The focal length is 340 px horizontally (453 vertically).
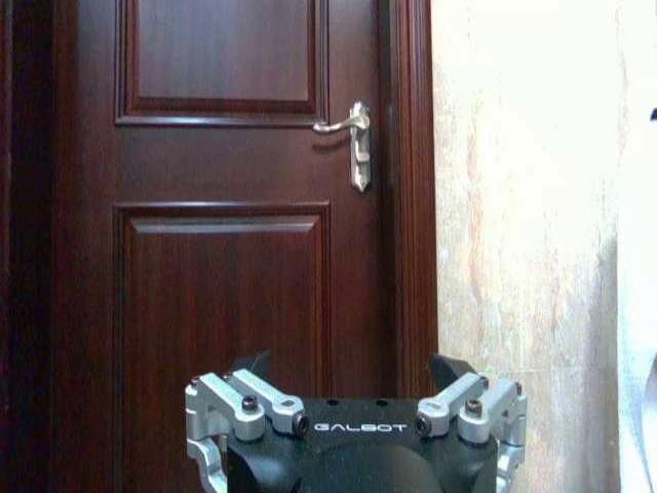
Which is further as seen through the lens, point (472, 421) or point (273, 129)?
point (273, 129)

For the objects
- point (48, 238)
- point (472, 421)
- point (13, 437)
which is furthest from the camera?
point (48, 238)

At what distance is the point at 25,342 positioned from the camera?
59.1 centimetres

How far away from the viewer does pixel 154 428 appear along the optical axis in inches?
26.50

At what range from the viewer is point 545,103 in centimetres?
68.4

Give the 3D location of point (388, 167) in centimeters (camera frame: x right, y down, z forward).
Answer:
(10.7, -12.6, 69.2)

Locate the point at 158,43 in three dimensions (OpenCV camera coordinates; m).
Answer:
(-0.381, -0.327, 0.701)

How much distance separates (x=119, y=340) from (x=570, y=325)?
0.909 m

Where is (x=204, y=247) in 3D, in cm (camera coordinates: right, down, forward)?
(-27.9, -0.3, 69.6)

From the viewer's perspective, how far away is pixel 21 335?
0.585 meters

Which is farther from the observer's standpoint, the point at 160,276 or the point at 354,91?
the point at 354,91

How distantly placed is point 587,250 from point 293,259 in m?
0.605

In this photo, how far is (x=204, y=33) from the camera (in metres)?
0.714

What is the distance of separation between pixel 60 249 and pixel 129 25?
37.5 centimetres

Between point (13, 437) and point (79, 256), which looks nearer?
point (13, 437)

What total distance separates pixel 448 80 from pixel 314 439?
662 mm

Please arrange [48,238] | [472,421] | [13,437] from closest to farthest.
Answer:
[472,421] → [13,437] → [48,238]

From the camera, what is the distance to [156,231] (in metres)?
0.685

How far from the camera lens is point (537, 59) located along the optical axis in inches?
27.04

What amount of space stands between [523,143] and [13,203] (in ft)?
3.128

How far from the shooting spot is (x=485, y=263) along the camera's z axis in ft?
2.141

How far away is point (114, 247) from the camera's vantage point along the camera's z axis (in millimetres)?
674

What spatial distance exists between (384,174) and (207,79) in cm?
40.9
